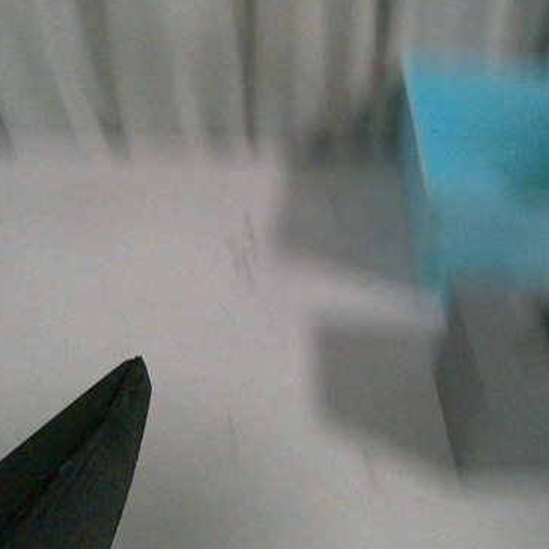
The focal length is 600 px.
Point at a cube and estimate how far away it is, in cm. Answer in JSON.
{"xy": [527, 370], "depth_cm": 30.5}
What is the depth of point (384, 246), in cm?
50.5
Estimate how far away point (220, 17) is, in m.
0.538
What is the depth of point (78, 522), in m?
0.077
